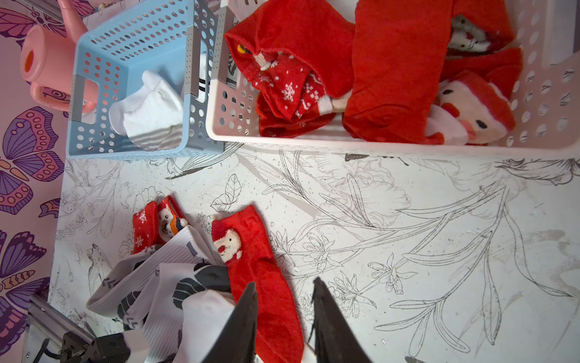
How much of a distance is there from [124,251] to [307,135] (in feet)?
1.393

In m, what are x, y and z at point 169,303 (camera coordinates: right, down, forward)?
(-0.175, 0.179, 0.310)

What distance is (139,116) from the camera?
343 mm

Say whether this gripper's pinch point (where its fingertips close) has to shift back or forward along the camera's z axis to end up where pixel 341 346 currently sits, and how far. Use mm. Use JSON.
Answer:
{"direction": "back", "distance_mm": 35}

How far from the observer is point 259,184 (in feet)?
0.974

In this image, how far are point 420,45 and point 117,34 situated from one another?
461 millimetres

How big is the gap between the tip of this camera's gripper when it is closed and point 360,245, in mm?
168

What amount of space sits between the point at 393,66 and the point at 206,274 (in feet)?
1.068

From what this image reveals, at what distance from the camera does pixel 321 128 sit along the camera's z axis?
258 mm

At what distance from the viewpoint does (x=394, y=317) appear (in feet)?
0.717

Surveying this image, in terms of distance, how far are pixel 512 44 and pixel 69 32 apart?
0.655 metres

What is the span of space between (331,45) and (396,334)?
29.4cm

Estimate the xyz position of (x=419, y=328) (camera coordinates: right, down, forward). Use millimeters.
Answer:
(139, 145, 209)

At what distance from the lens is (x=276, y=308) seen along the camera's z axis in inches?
10.37

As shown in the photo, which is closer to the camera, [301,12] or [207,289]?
[301,12]

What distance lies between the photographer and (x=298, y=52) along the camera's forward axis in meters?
0.200

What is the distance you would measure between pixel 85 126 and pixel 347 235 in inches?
19.09

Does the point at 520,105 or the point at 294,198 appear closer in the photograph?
the point at 520,105

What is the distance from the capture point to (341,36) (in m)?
0.218

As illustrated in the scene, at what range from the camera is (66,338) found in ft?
1.488

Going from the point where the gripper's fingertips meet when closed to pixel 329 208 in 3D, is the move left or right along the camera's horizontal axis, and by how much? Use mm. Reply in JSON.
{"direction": "right", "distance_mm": 55}

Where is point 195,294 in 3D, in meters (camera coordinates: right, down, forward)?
(-0.124, 0.153, 0.285)

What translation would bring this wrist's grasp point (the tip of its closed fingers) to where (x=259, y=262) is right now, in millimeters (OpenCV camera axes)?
(-35, 57, 184)

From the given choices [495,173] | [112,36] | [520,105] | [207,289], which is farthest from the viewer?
[112,36]

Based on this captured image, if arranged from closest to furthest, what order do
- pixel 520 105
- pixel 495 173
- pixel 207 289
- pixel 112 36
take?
pixel 520 105, pixel 495 173, pixel 207 289, pixel 112 36

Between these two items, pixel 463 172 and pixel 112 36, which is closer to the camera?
pixel 463 172

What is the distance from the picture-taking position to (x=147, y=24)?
13.02 inches
